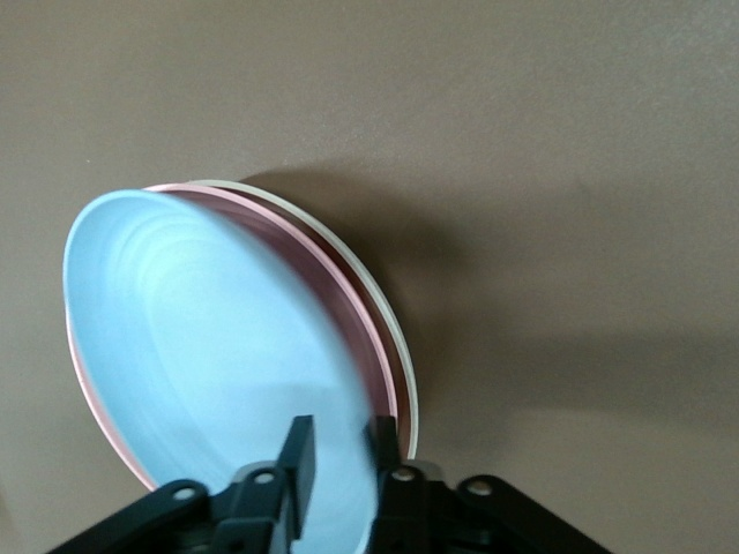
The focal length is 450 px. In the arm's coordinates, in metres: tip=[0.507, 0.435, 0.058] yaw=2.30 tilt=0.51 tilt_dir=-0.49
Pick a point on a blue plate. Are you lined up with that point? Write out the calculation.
Blue plate: at (206, 345)
Spot straight below the gripper: (348, 435)
Gap right in the picture: about -0.080 m
Gap up in the picture: about 0.017 m
Picture right, in the arm's axes = (cos(yaw), sin(yaw)) = (cos(2.30), sin(2.30)) = (-0.666, 0.746)
Picture up, in the arm's axes = (-sin(yaw), cos(yaw)) = (-0.746, -0.666)
Move = gap right * picture right + gap up * picture up = -0.080 * (-0.666, 0.746) + 0.017 * (-0.746, -0.666) = (0.041, -0.071) m
Goal = tip + move = (0.507, 0.435) + (0.041, -0.071) = (0.548, 0.364) m
Distance to move = sqrt(0.041^2 + (-0.071)^2) = 0.082 m
Lined up (within 0.02 m)? 0.082 >= 0.02, so no
